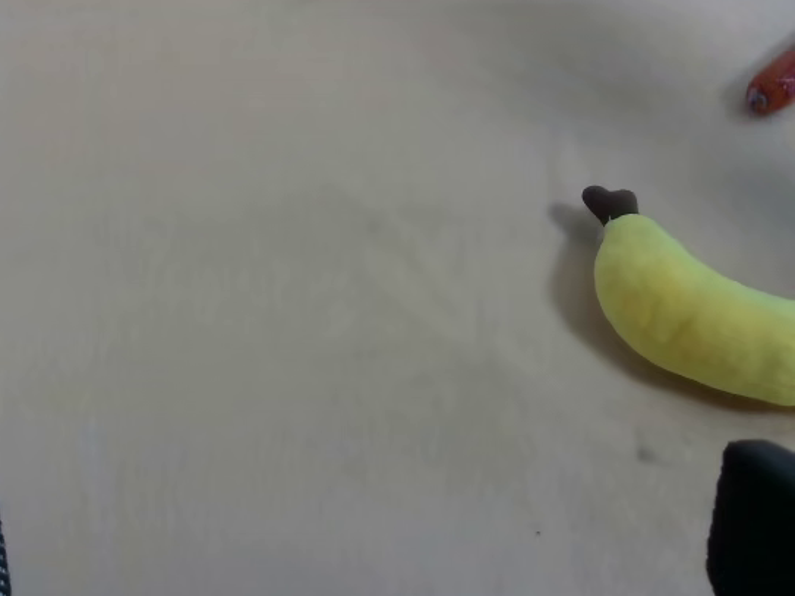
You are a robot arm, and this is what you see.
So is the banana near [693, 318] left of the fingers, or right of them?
It's right for the banana near [693, 318].
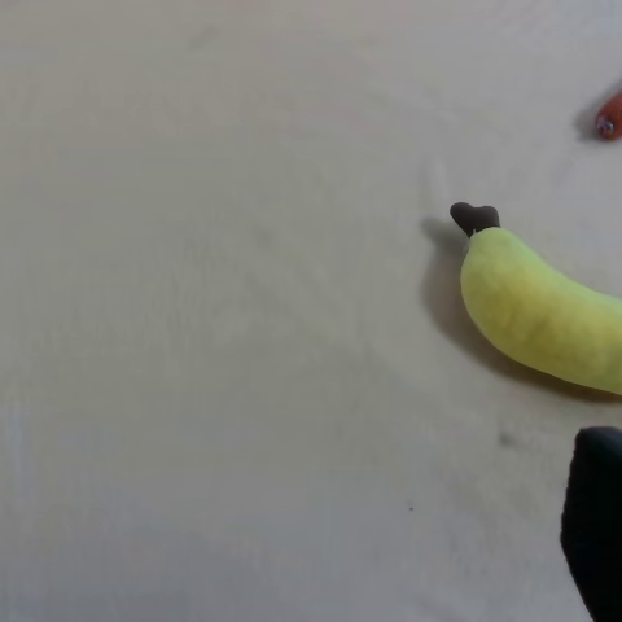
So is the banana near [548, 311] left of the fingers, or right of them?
It's right for the banana near [548, 311].
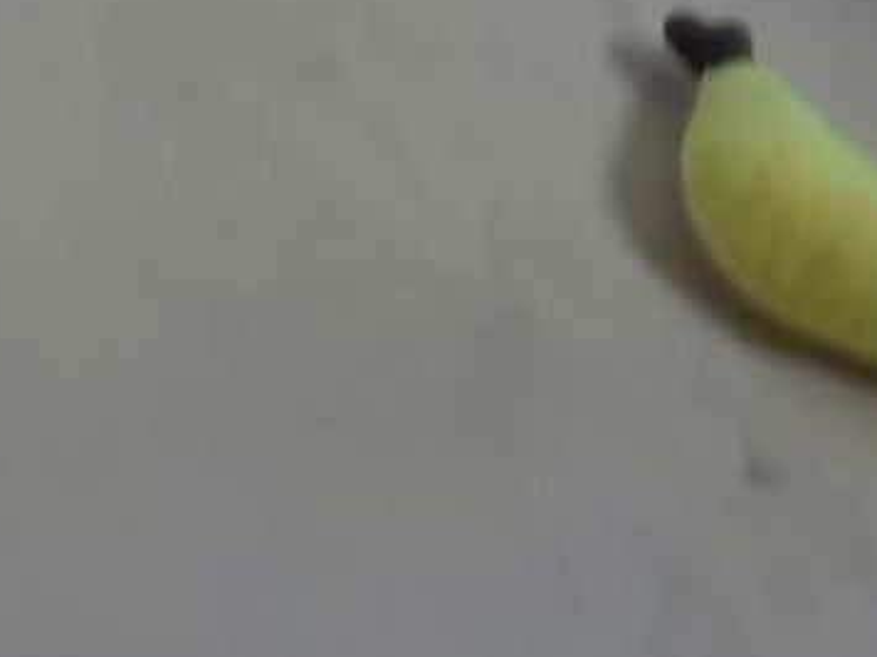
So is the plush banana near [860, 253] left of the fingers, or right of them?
It's right for the plush banana near [860, 253].
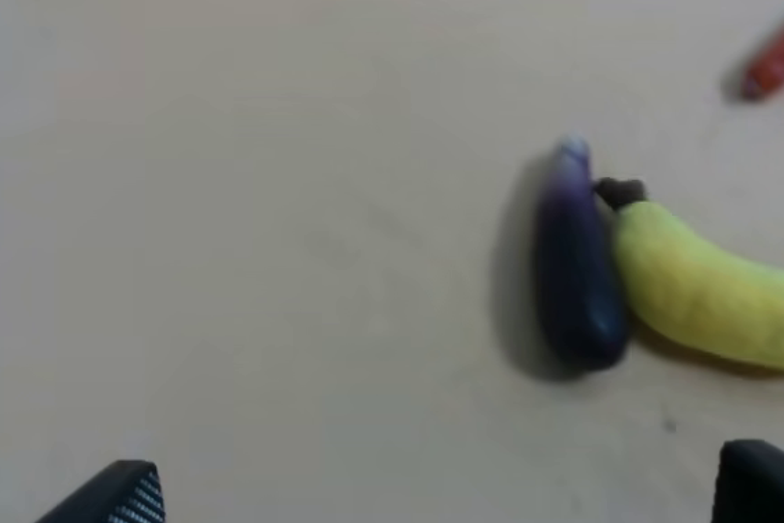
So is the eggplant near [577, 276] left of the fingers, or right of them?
It's right for the eggplant near [577, 276].
